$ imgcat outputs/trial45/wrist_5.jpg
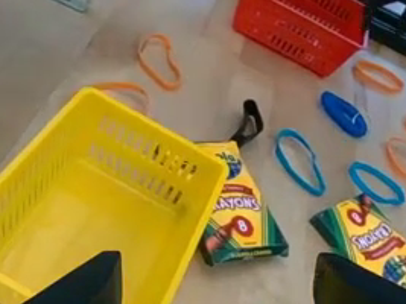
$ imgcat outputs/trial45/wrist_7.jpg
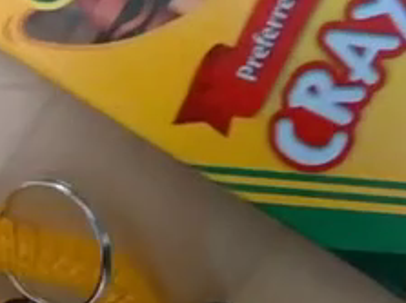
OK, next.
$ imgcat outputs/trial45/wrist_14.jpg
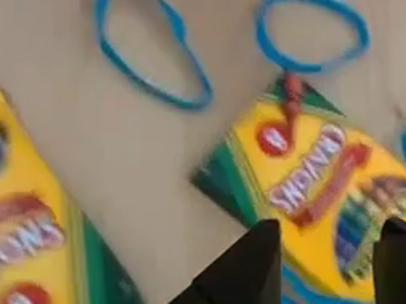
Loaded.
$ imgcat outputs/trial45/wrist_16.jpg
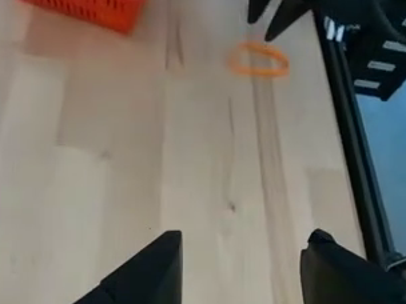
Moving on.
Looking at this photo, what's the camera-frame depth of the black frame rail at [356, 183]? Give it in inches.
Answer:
16.7 in
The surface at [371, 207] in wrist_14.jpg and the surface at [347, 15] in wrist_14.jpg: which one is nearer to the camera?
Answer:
The surface at [371, 207] in wrist_14.jpg
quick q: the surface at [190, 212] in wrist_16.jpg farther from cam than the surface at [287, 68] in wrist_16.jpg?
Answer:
No
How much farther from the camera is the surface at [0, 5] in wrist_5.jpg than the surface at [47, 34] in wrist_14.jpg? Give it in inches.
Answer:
8.2 in
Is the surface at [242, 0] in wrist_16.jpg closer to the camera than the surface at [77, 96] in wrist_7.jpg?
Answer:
No
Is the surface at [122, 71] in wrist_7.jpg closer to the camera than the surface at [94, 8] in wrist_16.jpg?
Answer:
Yes
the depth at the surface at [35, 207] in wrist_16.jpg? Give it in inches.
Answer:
13.2 in
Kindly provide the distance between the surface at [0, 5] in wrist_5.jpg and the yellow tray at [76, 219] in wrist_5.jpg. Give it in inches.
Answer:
9.5 in
